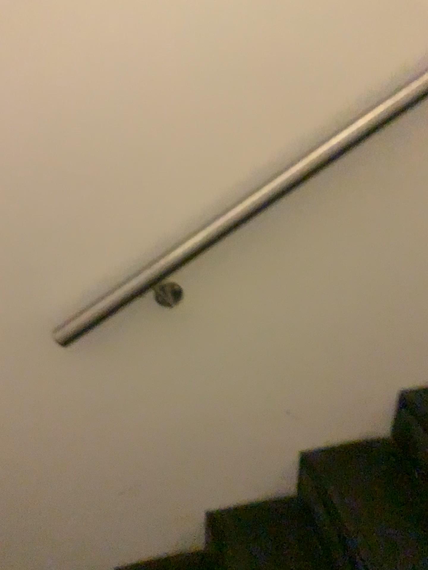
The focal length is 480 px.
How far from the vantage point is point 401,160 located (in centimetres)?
99

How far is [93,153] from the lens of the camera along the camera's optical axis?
33.8 inches

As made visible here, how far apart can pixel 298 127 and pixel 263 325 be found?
44 cm

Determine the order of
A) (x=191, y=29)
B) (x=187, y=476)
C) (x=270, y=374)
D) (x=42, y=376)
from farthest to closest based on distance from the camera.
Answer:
(x=187, y=476), (x=270, y=374), (x=42, y=376), (x=191, y=29)

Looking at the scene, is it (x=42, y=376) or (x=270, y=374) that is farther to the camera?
(x=270, y=374)

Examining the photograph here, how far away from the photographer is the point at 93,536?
131cm

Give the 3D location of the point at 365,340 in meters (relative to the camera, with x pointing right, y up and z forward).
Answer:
(0.38, -0.16, 1.22)

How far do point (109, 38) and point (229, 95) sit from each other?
224 mm

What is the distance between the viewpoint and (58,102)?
0.81 meters

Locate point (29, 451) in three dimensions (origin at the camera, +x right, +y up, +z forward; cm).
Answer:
(-43, -40, 112)

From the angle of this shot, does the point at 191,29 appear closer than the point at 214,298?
Yes

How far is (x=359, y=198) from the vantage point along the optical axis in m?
1.02

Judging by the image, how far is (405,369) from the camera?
1309 millimetres

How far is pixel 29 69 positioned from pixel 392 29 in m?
0.64

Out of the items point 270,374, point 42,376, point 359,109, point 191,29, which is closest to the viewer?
point 191,29

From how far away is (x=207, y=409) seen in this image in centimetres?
119

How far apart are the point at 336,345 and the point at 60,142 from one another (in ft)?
2.58

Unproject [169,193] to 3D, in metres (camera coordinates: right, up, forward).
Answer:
(-0.08, 0.16, 0.92)

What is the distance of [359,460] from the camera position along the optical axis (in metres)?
1.29

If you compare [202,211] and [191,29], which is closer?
[191,29]

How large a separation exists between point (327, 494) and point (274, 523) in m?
0.20

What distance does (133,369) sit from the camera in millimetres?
1089

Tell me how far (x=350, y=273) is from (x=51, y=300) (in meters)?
0.65
